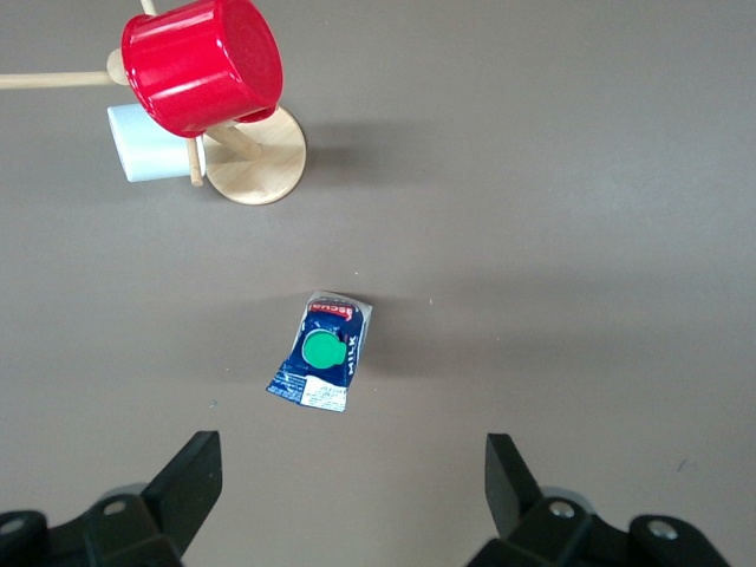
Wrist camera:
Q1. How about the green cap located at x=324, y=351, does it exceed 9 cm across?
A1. no

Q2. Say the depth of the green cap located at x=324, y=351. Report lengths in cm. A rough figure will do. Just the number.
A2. 39

